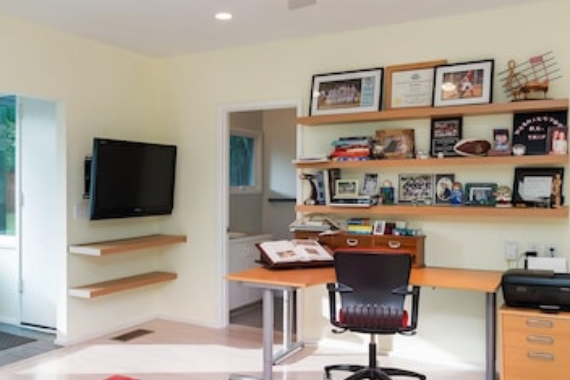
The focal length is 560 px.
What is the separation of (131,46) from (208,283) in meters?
2.33

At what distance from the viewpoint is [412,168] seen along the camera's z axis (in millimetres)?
4410

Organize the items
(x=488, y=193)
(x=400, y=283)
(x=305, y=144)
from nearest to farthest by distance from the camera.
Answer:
(x=400, y=283) < (x=488, y=193) < (x=305, y=144)

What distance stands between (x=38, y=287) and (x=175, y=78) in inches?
93.9

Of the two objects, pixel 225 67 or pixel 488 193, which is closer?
pixel 488 193

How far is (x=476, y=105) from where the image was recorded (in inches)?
157

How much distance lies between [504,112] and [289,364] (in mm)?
2398

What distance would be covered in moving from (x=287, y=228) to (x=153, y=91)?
2.30m

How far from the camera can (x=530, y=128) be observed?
3.95 metres

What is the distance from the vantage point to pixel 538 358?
133 inches

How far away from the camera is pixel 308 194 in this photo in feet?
15.4

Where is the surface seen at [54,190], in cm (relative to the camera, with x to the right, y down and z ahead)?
(-205, 0, 487)

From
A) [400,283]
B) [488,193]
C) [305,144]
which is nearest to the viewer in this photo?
[400,283]

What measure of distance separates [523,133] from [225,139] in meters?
2.60

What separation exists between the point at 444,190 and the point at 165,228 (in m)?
2.79

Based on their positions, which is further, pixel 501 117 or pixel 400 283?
pixel 501 117

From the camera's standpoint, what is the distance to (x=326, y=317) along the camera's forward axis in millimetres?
4781

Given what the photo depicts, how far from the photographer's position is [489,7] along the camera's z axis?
409cm

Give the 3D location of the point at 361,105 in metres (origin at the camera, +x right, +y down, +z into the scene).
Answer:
(0.60, -0.66, 4.49)

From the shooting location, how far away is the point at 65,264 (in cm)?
467

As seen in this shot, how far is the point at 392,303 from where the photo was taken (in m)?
3.47

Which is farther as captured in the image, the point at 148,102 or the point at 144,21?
the point at 148,102

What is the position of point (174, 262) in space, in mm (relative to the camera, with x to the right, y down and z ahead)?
(-1123, 734, 5595)
